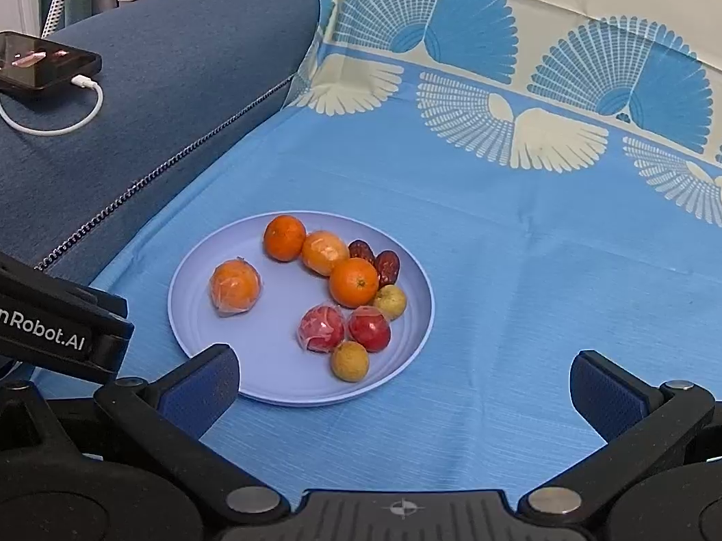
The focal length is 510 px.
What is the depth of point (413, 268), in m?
0.418
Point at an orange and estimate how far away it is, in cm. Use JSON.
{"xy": [285, 234], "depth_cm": 41.7}
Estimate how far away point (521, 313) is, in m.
0.422
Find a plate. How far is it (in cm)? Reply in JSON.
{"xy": [281, 373], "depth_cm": 34.2}
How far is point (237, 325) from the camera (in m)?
0.367
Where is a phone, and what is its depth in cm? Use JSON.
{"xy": [19, 64], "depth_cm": 31.8}
